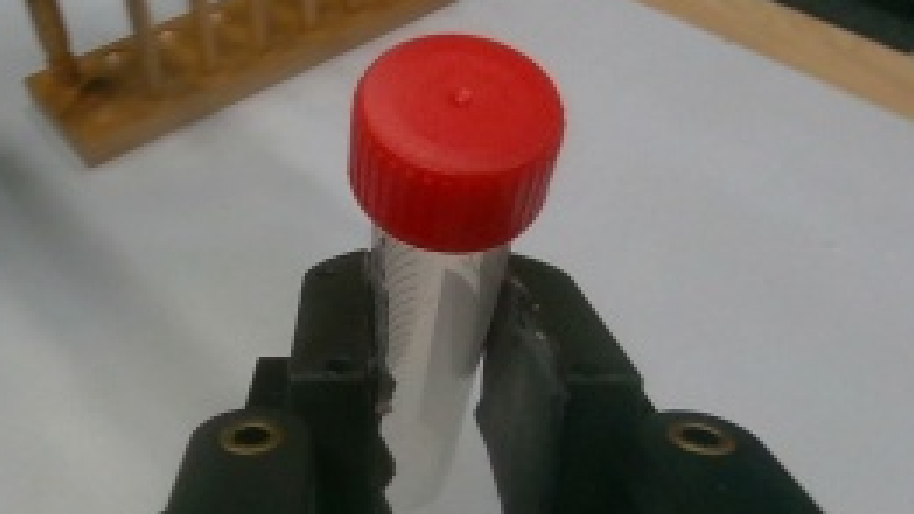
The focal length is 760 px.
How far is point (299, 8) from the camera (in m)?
0.393
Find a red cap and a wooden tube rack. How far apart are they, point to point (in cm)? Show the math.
Red cap: pixel (457, 110), depth ≈ 6.1 cm
Wooden tube rack: pixel (124, 92), depth ≈ 37.0 cm
Offset across the image ≈ 14.3 cm
Depth offset = 37.0 - 6.1 = 30.9 cm
Distance = sqrt(offset across the image^2 + depth offset^2) = sqrt(14.3^2 + 30.9^2) = 34.0 cm
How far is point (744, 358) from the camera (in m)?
0.284
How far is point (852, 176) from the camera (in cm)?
34.8
